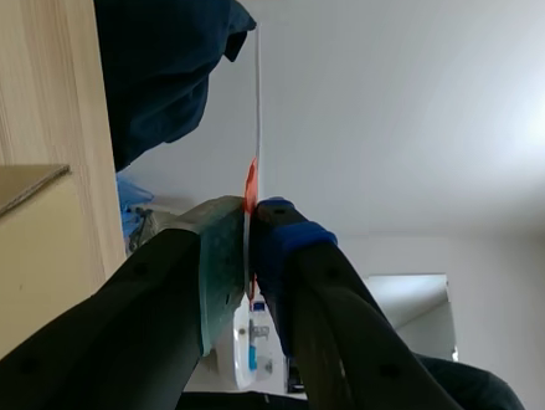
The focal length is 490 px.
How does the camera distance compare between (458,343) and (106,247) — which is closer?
(106,247)

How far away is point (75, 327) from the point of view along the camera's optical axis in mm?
73

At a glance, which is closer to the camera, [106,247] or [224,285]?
[224,285]

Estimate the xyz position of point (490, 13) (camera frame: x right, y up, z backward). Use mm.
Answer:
(541, 476, -1165)

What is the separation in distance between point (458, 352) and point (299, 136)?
4.675 ft

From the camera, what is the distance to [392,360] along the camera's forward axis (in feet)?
0.222

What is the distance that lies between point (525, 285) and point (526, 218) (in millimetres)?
396

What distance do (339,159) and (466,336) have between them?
47.56 inches

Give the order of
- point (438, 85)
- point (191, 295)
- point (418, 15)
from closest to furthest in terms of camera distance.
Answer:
1. point (191, 295)
2. point (418, 15)
3. point (438, 85)

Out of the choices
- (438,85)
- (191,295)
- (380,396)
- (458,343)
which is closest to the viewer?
(380,396)

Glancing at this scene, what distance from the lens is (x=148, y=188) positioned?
7.025ft

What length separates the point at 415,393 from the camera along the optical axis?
6.2 cm

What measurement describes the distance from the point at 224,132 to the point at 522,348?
71.01 inches

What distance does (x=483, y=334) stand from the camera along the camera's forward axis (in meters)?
2.369

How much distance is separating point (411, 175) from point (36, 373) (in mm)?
1969

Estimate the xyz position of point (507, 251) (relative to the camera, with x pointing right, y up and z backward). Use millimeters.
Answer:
(1230, -244, -2479)

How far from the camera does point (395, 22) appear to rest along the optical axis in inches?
47.95

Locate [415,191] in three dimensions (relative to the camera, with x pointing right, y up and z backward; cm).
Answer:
(61.4, 5.6, -206.3)

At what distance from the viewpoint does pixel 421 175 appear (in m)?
1.933

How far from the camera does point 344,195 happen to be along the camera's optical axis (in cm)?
213.6

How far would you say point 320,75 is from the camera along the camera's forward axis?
141.9 centimetres

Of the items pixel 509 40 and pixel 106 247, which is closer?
pixel 106 247

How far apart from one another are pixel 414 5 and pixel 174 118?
2.574 feet
